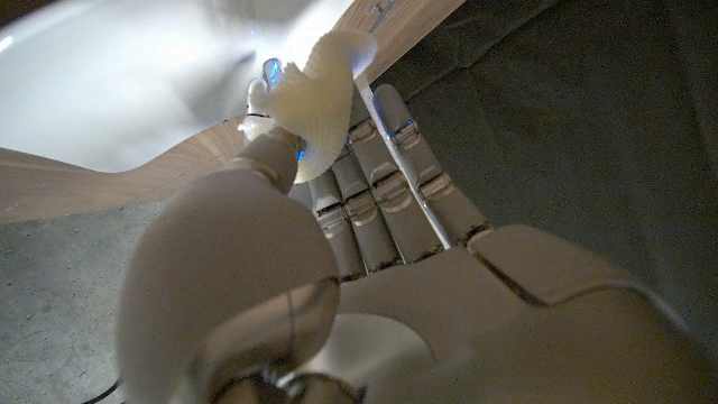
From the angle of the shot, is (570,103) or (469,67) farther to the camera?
(469,67)

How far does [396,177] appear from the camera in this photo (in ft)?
0.35

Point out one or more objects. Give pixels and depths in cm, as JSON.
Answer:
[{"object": "yellow sponge", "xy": [320, 86], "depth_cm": 10.2}]

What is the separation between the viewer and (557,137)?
0.45 metres

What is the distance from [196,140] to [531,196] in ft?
2.15

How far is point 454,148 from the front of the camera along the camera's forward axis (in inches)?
26.85

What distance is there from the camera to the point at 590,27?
34.5 centimetres

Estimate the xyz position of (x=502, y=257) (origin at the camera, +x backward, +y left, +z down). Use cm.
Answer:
(-6.5, -3.9, 1.2)

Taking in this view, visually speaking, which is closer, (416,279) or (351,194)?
(416,279)

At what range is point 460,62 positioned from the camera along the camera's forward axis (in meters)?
0.53

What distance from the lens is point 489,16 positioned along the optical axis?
441 mm

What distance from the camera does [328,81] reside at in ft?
0.34

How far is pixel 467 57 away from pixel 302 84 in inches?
21.43

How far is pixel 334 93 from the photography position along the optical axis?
10.5cm

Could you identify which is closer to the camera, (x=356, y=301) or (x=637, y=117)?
(x=356, y=301)

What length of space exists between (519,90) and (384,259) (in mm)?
517

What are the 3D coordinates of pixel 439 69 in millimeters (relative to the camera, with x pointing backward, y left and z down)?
(-587, -202, -302)

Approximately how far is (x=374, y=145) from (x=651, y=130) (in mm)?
473
